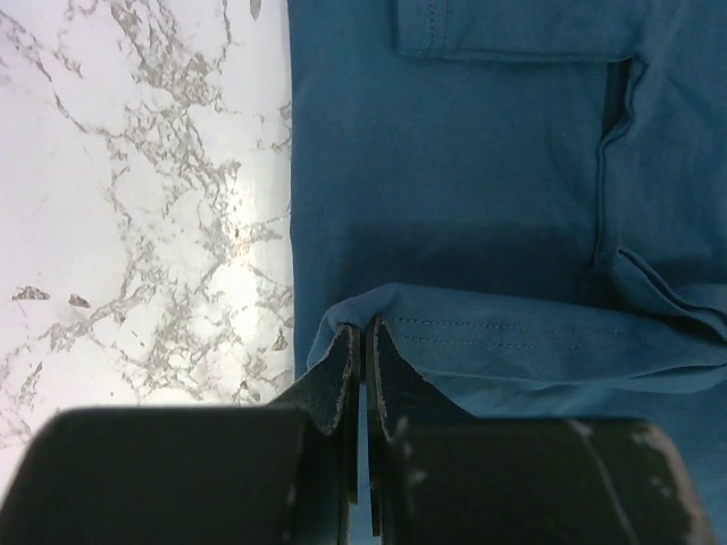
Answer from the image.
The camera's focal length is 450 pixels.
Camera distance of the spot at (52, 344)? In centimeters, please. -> ~20.4 cm
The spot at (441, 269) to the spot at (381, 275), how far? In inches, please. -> ~1.0 in
